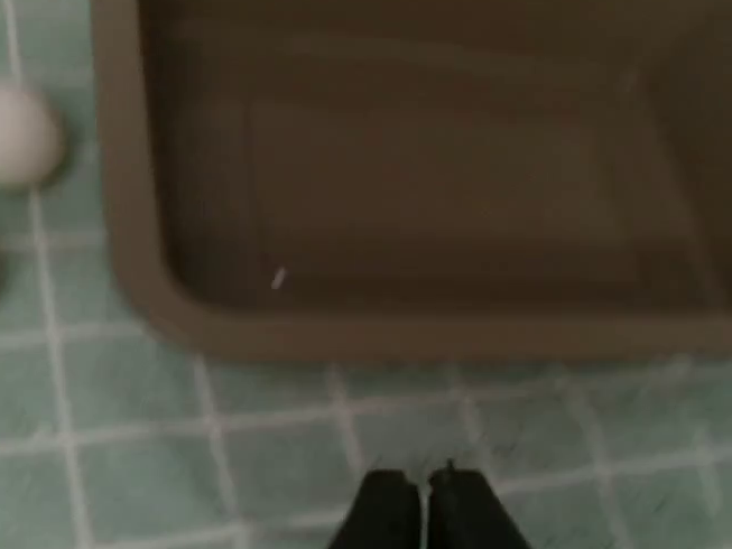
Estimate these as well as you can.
* **point column 657, row 119 minus point column 498, row 527 depth:** 37.0 centimetres
* **point column 109, row 199 depth:** 26.4 centimetres
* **distant one of point column 715, row 496, point column 345, row 530:** point column 715, row 496
* **range to point column 592, row 520:** 36.1 centimetres
* **distance from camera to point column 609, row 412:** 38.3 centimetres
* **estimated 3D distance, point column 609, row 412 to point column 715, row 496:** 5.1 centimetres
* **point column 345, row 530 / point column 657, row 119 distance:** 40.6 centimetres
* **line length point column 109, row 199 to point column 498, row 527:** 18.8 centimetres
